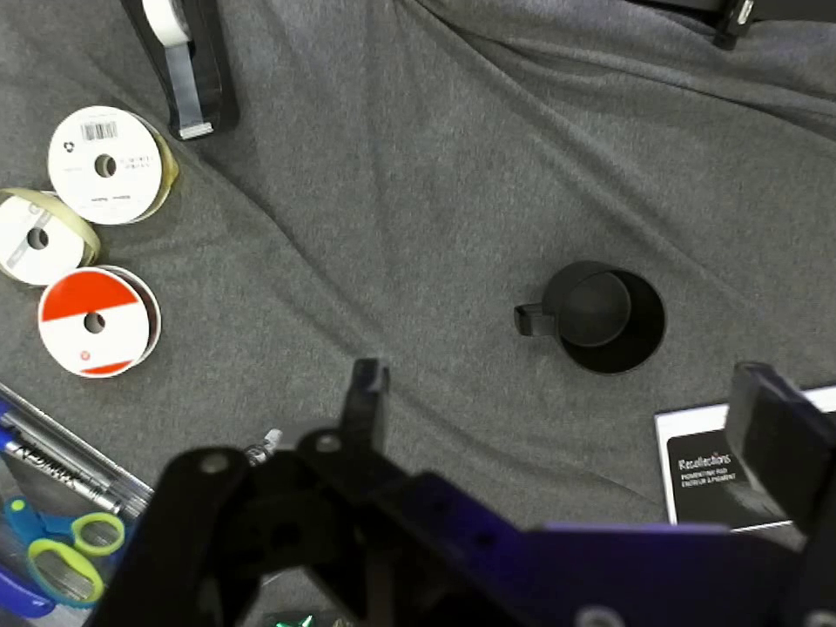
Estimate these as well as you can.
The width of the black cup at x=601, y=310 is 10.7 cm.
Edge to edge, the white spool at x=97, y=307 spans 10.4 cm.
